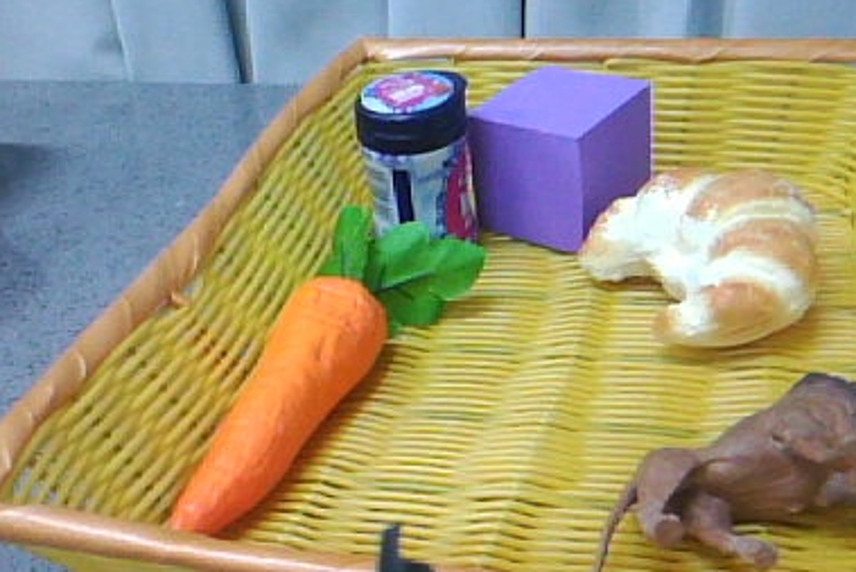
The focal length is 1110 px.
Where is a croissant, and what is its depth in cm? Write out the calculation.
Location: (708, 243)
Edge pixels: (581, 258), (816, 258)
Size in the image = 816 - 581 = 235 px
Actual size ≈ 9.7 cm
Distance from the camera = focal length · actual size / size in the image = 1110 · 9.7 / 235 = 45.8 cm
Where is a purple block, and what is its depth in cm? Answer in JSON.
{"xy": [558, 154], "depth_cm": 48.4}
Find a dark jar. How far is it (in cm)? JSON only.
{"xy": [414, 154], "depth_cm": 46.9}
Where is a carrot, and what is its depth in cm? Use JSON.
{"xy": [290, 378], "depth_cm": 39.1}
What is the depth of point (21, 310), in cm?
52.3
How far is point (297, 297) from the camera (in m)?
0.432
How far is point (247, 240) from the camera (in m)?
0.463
